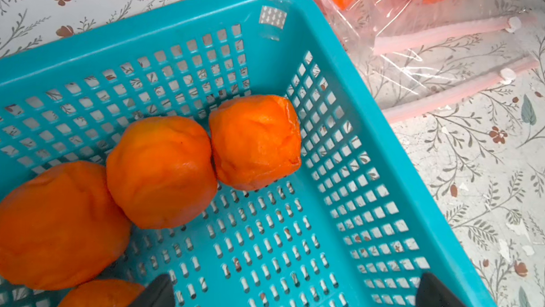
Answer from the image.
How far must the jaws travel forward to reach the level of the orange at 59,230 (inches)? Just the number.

2.4

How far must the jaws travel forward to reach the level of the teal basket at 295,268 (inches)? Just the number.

3.9

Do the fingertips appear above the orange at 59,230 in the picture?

no

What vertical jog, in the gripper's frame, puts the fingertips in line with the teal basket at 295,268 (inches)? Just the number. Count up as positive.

-4.7

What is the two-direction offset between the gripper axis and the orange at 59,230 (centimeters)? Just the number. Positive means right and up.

-13.0, -4.0

